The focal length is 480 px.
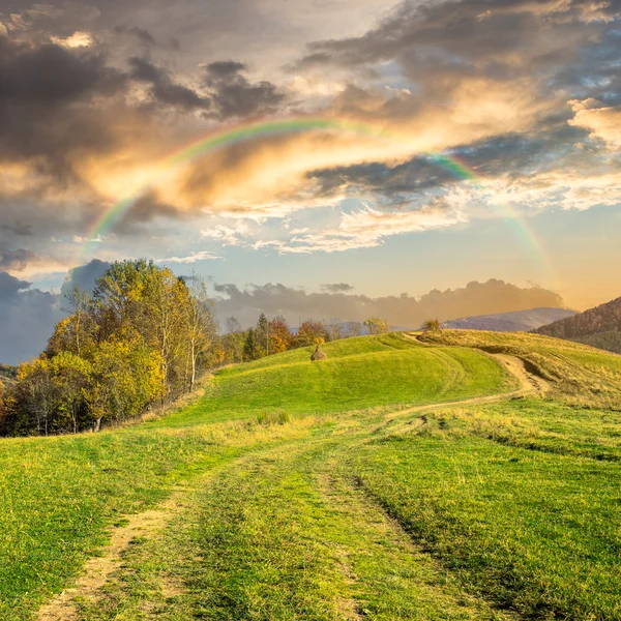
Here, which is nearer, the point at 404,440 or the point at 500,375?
the point at 404,440

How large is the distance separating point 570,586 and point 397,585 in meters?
3.64

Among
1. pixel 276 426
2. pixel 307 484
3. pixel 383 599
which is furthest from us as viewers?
pixel 276 426

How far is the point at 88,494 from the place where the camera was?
18.8m

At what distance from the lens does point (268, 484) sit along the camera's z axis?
70.7ft

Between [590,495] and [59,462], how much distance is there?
2287cm

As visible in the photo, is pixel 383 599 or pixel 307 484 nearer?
pixel 383 599

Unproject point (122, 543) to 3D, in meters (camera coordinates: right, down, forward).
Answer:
(-5.61, 6.97, 14.27)

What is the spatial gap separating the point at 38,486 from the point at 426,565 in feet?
49.7

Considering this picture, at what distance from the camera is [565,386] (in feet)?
221

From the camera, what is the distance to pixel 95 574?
1198 cm

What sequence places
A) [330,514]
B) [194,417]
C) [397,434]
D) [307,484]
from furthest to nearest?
[194,417] > [397,434] > [307,484] > [330,514]

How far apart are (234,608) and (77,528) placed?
8.03 metres

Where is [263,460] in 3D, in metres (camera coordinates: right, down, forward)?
(-2.88, 9.16, 29.23)

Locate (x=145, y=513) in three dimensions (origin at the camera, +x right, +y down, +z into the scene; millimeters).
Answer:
(-6060, 7466, 17531)

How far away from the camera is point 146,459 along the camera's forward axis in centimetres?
2623

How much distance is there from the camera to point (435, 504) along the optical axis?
54.5 ft

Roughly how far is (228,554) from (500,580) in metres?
6.83

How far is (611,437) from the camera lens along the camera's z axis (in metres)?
27.4

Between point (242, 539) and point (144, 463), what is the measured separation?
536 inches

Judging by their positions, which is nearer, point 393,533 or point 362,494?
point 393,533

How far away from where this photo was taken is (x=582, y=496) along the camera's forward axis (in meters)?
16.0

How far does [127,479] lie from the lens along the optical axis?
859 inches
